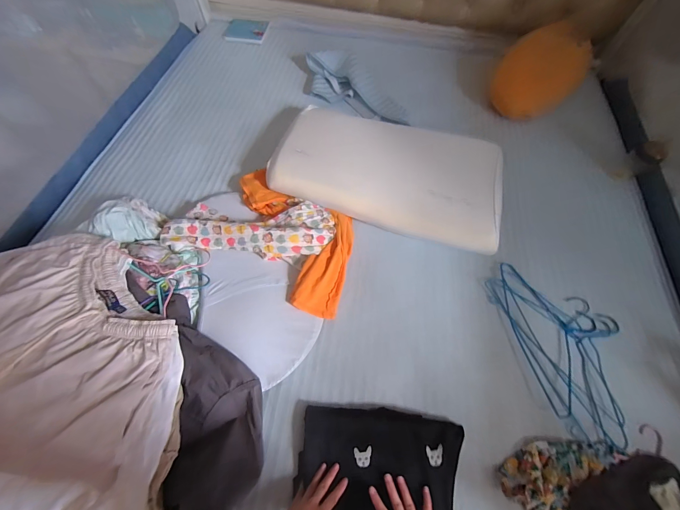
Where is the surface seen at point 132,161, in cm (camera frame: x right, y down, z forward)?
(-66.2, -29.8, 91.8)

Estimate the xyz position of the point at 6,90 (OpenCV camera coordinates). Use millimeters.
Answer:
(-1511, -749, 1304)

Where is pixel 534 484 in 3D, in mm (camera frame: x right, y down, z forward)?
(369, 434, 544)

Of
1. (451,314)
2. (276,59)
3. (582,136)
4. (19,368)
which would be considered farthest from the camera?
(276,59)

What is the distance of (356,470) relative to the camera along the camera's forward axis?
55.9cm

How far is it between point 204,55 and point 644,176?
5.263 ft

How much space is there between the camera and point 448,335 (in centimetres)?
71.4

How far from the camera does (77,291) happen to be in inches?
22.87

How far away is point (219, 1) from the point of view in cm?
130.1

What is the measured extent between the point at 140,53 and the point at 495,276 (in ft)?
5.054

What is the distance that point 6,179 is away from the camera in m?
1.378

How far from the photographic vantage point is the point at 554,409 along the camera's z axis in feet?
2.075

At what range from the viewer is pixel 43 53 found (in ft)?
3.968

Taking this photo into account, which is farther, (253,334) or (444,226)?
(444,226)

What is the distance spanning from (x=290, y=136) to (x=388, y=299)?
549 millimetres

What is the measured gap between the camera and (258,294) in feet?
2.241

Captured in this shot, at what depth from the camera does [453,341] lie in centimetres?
70.9

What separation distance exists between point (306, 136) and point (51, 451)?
86.6cm

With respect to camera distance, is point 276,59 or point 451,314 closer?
point 451,314

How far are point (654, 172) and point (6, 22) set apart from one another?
2.344 meters

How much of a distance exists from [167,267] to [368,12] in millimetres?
1323

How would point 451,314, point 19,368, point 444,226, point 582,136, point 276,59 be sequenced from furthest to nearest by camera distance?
point 276,59
point 582,136
point 444,226
point 451,314
point 19,368

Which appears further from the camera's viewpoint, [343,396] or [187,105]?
[187,105]
